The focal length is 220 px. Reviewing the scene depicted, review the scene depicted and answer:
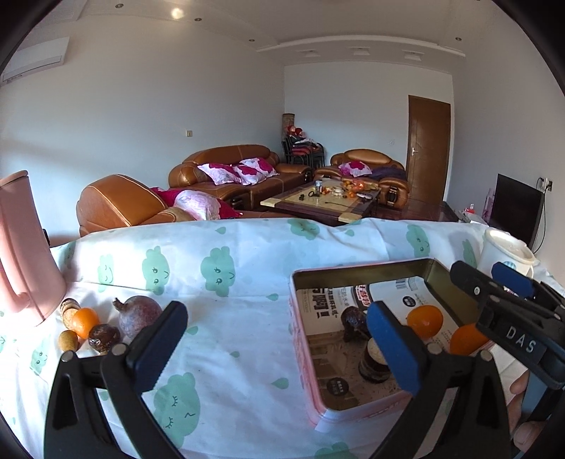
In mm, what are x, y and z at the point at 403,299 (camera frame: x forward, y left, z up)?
(225, -155, -71)

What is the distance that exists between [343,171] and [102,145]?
3.339 metres

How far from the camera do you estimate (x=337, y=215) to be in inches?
55.68

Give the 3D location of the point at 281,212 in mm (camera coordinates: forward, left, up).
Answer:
(1602, -43, 217)

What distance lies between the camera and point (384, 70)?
109.38 inches

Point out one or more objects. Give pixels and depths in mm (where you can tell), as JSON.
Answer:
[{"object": "purple fruit", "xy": [139, 316], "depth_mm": 161}, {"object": "pink tin tray", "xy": [300, 357]}, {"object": "dark fruit", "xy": [104, 337], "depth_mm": 147}, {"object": "pink jug", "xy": [21, 251]}]

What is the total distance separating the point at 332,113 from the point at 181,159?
303.4cm

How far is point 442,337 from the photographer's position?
0.536 feet

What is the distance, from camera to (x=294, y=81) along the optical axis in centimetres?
368.4

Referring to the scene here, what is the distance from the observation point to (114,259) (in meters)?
0.250

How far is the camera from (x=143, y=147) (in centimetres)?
191.5

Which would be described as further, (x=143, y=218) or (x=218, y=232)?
(x=143, y=218)

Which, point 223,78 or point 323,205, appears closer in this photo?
point 323,205

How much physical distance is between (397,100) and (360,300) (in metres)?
4.441

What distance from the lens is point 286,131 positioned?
13.091 feet

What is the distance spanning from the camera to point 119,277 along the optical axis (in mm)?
249

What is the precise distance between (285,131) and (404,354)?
14.871ft

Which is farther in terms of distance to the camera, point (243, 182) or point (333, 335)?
point (243, 182)
